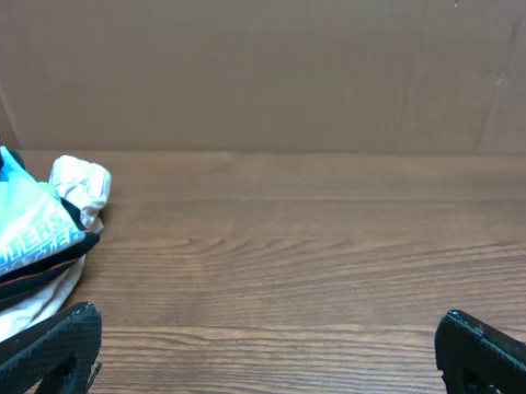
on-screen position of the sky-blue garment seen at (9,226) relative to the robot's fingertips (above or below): above
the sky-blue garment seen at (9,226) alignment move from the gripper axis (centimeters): left: 18.8 and down: 5.7
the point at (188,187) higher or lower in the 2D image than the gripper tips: higher
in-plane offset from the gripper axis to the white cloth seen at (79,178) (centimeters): left: 21.0 and down: 7.9
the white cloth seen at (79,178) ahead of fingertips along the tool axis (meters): 0.285
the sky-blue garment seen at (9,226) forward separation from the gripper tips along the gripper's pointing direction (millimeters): 148
